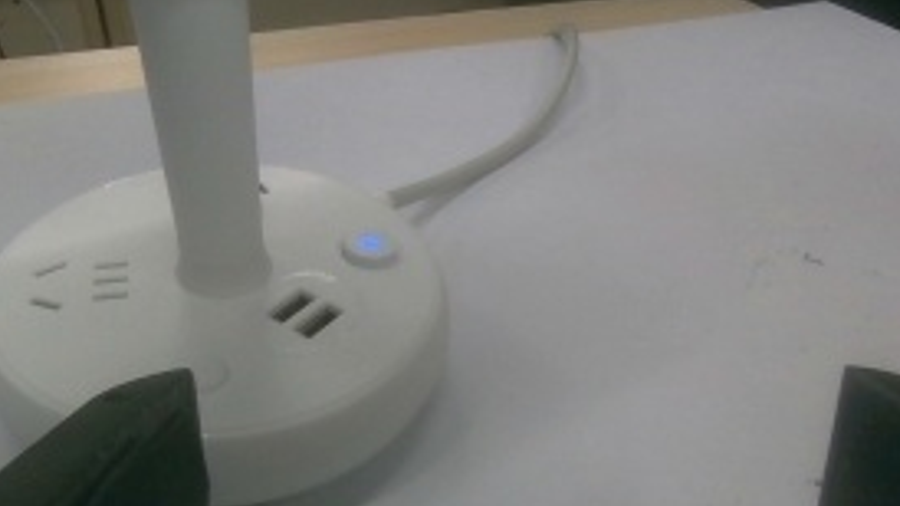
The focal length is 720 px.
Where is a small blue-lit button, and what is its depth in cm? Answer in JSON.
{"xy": [369, 248], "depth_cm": 19.5}
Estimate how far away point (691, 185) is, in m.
0.31
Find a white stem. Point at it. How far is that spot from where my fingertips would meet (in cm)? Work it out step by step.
Where the fingertips would meet: at (504, 402), depth: about 11.4 cm
White stem: at (188, 8), depth: about 13.4 cm
Forward = object depth - fingertip depth = 13.4 - 11.4 = 2.0 cm
Right of the fingertips: about -5.8 cm
Down from the fingertips: about -7.3 cm
Straight-line distance = sqrt(forward^2 + right^2 + down^2) = sqrt(2.0^2 + (-5.8)^2 + (-7.3)^2) = 9.5 cm
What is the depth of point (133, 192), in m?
0.21
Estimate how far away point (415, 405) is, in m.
0.18
